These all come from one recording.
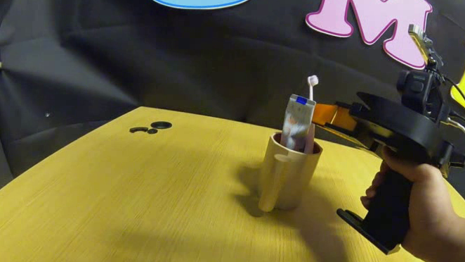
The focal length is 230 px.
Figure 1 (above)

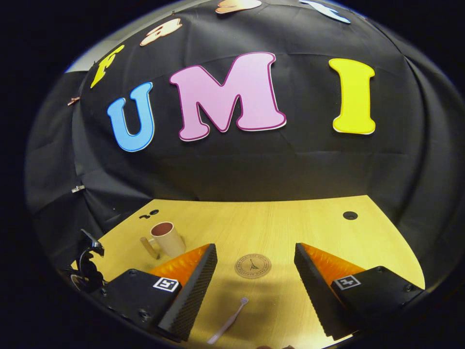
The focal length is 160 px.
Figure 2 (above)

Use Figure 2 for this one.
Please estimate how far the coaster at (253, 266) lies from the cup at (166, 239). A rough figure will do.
24 centimeters
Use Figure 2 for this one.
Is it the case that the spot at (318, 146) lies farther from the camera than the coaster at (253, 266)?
yes
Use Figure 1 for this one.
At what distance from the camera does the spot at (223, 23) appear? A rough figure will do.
48 centimeters
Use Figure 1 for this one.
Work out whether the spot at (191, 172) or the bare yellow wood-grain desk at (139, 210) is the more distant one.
the spot at (191, 172)
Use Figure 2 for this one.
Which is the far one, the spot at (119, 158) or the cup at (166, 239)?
the spot at (119, 158)
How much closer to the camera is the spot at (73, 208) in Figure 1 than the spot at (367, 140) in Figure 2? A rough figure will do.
15 centimeters
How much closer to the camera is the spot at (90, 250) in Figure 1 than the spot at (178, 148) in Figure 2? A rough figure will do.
39 centimeters
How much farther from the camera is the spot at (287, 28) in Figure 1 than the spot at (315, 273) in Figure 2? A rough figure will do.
39 centimeters
